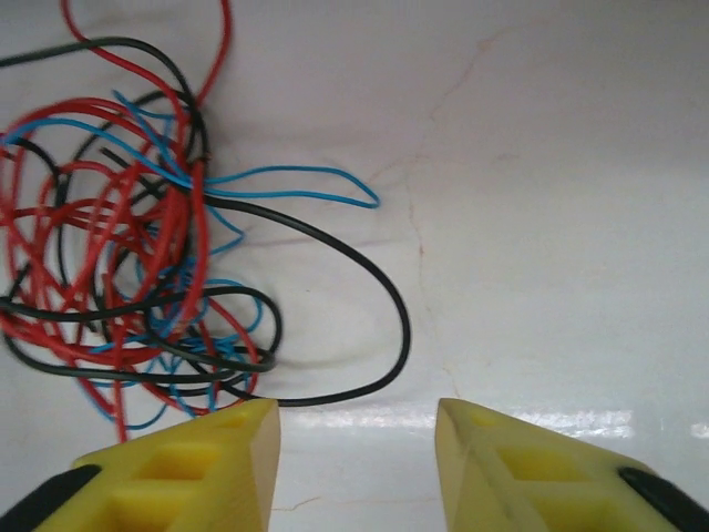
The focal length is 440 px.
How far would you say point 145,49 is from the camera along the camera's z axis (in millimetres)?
189

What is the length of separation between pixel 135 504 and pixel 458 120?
146mm

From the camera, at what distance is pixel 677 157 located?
0.14 meters

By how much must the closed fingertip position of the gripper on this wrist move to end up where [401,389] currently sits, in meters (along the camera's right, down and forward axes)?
(0.019, 0.017, 0.083)

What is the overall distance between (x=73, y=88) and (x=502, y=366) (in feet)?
0.78

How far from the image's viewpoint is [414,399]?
176 millimetres

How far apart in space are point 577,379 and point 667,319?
1.38 inches

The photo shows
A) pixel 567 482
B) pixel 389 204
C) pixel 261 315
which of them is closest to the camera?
pixel 567 482

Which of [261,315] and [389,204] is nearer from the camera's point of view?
[389,204]

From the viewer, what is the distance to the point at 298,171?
0.590ft

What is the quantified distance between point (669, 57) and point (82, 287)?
212 mm

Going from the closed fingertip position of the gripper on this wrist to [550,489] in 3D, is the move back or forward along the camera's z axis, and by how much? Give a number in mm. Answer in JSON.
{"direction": "back", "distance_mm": 35}

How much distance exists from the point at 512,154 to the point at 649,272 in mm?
60

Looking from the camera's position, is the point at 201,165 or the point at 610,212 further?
the point at 201,165

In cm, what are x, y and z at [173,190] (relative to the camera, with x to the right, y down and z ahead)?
(-7.0, -3.0, 17.0)

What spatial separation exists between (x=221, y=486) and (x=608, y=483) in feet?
0.18

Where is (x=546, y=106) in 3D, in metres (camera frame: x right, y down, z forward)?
(0.066, -0.054, 0.147)

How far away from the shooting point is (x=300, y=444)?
7.72 inches

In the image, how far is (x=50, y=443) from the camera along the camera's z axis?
253 mm

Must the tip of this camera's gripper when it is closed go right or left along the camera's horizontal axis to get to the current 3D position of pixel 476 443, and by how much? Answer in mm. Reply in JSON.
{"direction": "right", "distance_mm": 19}

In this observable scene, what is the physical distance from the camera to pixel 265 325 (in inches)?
7.66

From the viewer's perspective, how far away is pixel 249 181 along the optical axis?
0.19m

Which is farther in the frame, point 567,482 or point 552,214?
point 552,214

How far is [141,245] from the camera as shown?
195 millimetres

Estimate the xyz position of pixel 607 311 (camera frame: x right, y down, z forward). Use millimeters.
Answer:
(88, 16, 149)

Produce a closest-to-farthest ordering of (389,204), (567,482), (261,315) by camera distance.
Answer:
(567,482) < (389,204) < (261,315)

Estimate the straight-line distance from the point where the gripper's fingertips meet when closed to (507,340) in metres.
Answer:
0.09
